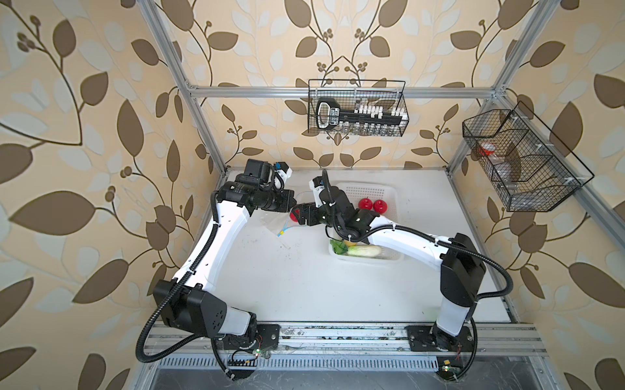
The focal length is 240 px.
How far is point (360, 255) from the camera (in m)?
0.879
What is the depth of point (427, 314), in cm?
80.0
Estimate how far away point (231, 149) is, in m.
1.178
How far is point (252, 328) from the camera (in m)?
0.664
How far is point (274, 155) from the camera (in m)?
1.198
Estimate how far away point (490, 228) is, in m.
0.979
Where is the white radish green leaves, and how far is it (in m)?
(339, 248), 0.876 m
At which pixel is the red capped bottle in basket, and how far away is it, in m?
(488, 149), 0.816 m
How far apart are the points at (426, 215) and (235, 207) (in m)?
0.841
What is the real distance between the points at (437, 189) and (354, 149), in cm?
43.9
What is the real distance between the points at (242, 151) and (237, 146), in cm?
3.5
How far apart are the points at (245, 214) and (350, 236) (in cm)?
25.8
